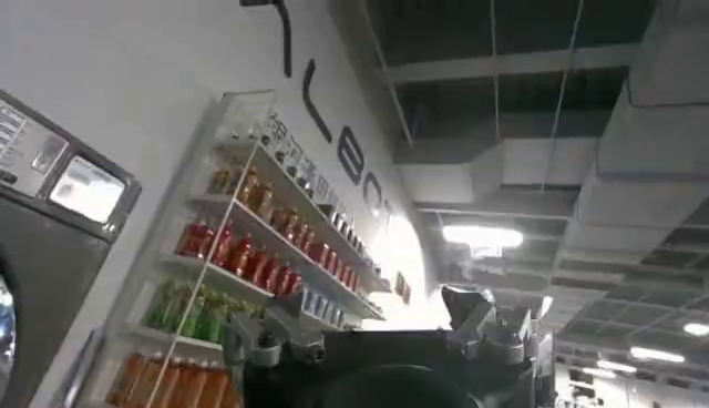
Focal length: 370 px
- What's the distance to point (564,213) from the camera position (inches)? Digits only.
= 244.5
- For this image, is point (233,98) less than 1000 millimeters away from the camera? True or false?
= false
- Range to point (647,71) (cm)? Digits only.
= 344.9
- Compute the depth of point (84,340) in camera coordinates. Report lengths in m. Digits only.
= 1.569
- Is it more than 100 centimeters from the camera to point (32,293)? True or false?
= false
